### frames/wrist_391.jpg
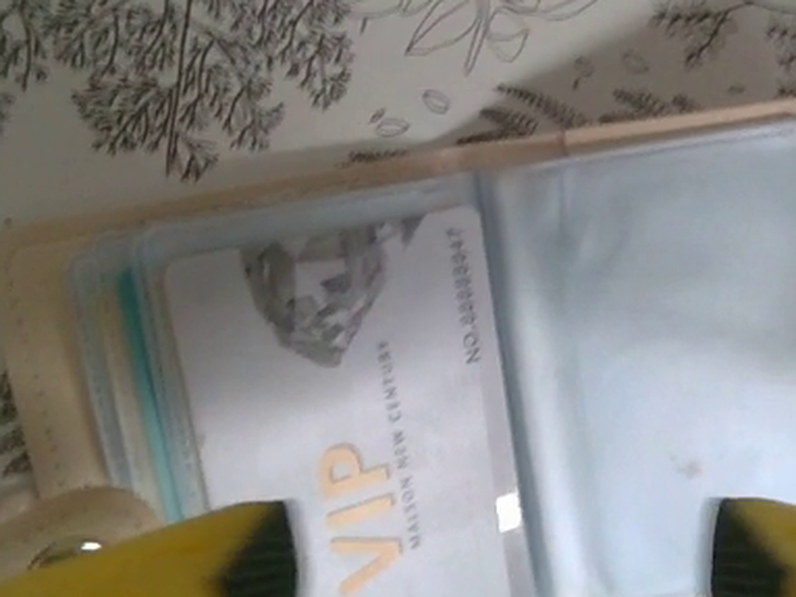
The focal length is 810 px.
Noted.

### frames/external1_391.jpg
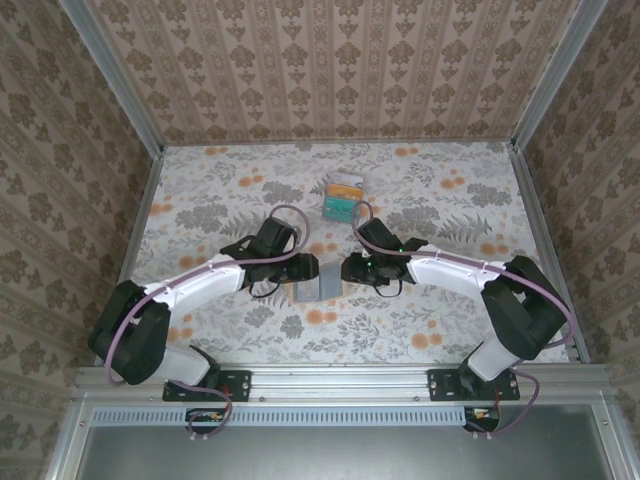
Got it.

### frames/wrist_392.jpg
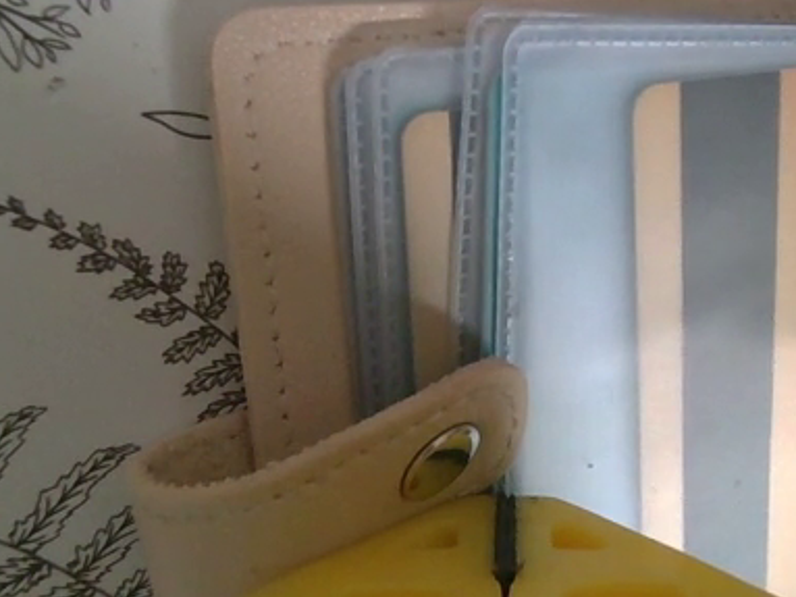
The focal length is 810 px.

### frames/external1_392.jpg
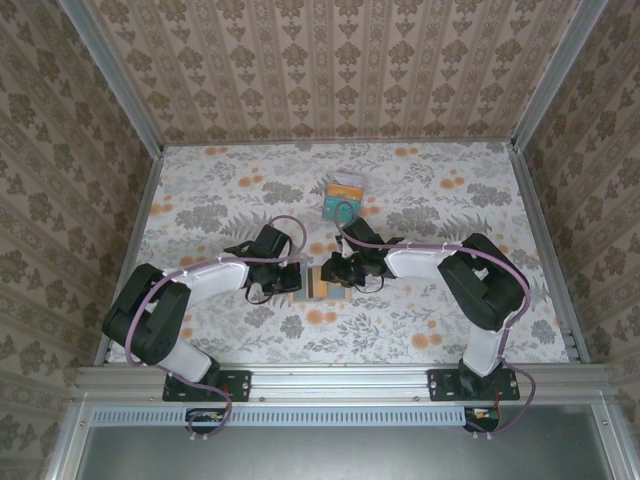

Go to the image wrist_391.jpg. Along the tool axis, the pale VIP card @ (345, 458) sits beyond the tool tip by 4cm.
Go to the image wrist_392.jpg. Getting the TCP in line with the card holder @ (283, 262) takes 2cm to the left and 3cm up.
